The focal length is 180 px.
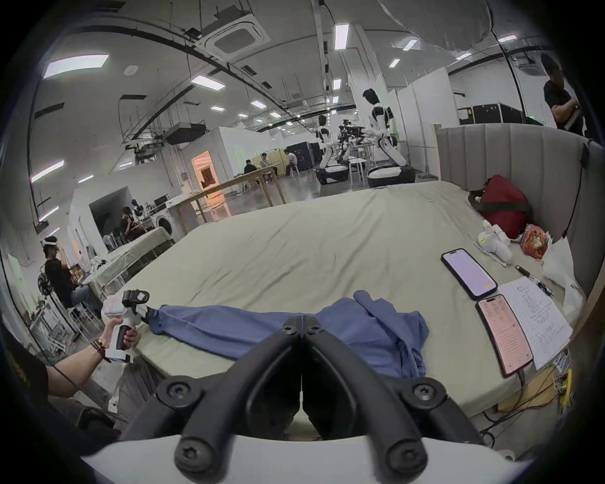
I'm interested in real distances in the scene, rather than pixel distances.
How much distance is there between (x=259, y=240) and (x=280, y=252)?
0.613ft

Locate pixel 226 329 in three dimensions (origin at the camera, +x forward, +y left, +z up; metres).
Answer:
(0.322, 0.158, -0.181)

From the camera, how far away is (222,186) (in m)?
2.04

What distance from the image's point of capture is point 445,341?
0.20 meters

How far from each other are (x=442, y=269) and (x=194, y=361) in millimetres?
581

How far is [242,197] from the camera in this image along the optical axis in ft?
20.23

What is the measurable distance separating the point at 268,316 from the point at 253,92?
9133 mm

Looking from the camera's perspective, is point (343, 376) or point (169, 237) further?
point (169, 237)

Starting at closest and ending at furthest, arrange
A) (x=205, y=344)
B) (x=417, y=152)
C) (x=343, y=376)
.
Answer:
(x=343, y=376) → (x=205, y=344) → (x=417, y=152)

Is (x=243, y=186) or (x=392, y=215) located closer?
(x=392, y=215)

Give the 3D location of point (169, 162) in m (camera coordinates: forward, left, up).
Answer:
(5.945, 5.856, 3.502)

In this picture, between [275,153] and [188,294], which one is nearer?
[188,294]

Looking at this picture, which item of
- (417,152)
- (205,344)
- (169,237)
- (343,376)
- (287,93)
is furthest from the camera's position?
(287,93)

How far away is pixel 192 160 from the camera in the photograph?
6.50 meters

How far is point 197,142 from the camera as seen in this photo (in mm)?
6130

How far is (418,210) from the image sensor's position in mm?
610

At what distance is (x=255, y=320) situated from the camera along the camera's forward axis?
0.34 meters

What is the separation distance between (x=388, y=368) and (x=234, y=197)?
292.64 inches

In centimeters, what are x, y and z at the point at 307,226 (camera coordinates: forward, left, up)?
(76.3, -1.9, 6.9)

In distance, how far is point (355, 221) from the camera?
673mm

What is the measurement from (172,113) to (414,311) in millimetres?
9539

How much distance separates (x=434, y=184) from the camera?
84.7cm

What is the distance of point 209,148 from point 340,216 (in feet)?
25.78
